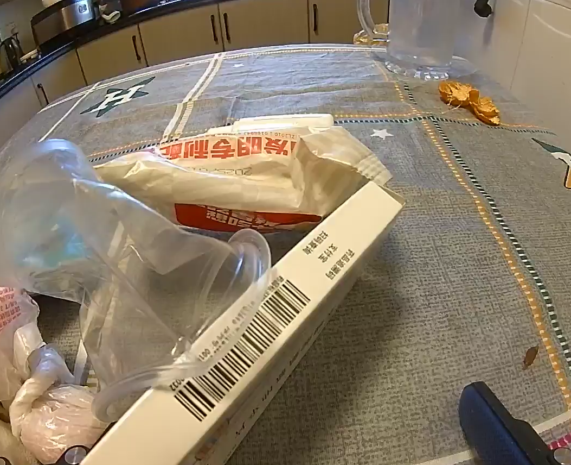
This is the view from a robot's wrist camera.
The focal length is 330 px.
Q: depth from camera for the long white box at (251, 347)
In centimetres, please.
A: 7.9
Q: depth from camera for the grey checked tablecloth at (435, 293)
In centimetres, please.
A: 13.1
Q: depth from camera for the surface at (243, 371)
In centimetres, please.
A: 7.5
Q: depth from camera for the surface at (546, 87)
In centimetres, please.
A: 36.9
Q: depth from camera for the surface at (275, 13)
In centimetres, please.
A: 119.0
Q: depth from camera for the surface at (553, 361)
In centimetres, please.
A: 9.8
